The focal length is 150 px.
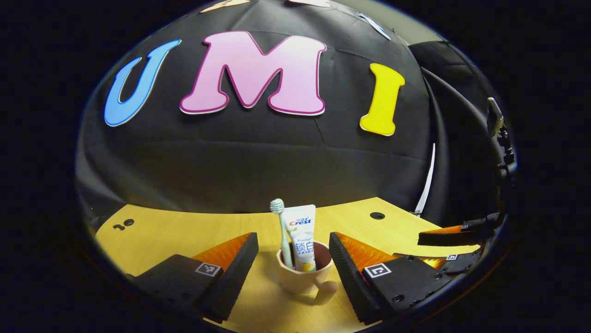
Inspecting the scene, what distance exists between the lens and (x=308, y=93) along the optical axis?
33.3cm

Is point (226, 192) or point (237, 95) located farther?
point (226, 192)

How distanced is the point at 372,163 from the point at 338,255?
0.450 meters

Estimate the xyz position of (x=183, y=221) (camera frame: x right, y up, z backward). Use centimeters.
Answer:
(-32.2, -16.8, -31.2)

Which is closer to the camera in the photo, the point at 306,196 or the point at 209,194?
the point at 209,194

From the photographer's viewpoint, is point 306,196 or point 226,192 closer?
point 226,192

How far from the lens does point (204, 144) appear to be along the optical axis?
11.93 inches

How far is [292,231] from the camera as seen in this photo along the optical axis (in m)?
0.177

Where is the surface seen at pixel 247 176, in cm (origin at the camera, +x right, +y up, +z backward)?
(-12.3, -2.0, -37.4)

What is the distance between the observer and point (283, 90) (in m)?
0.313

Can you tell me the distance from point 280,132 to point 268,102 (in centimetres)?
9.0

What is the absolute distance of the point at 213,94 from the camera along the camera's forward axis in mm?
259

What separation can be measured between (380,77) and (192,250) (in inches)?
31.21

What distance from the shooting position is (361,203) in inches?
19.43

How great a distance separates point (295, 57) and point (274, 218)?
518 millimetres

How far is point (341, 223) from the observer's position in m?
0.364

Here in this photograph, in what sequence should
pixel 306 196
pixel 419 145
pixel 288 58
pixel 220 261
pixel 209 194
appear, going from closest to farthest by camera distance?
pixel 220 261, pixel 288 58, pixel 209 194, pixel 306 196, pixel 419 145

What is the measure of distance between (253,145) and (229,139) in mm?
63

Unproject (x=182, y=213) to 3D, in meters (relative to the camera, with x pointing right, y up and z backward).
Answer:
(-0.354, -0.157, -0.349)

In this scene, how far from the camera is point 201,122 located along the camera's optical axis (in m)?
0.277

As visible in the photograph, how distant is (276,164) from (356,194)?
0.319 metres

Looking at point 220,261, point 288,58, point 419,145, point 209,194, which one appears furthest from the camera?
point 419,145

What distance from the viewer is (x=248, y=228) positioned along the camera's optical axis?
34.8 cm
